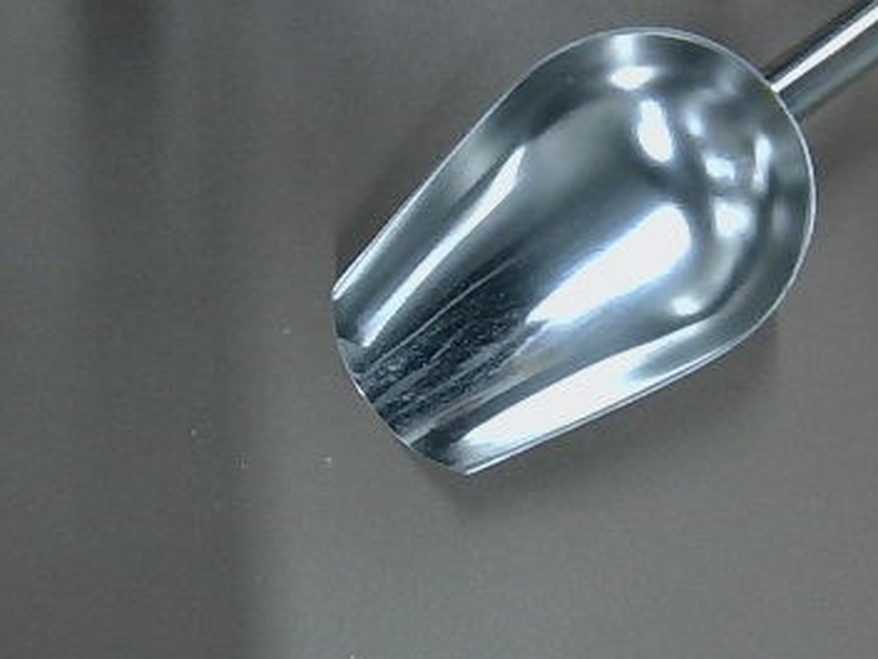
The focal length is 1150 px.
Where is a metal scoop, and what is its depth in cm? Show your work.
Pixel: (615, 225)
Edges: (608, 33), (810, 235)
Size in the image = sqrt((810 - 608)**2 + (235 - 33)**2) = 286 px
True size ~ 8.0 cm
Depth = focal length * true size / size in the image = 1150 * 8.0 / 286 = 32.2 cm
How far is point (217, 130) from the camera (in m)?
0.360
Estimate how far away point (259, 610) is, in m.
0.362
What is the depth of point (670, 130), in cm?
33.0
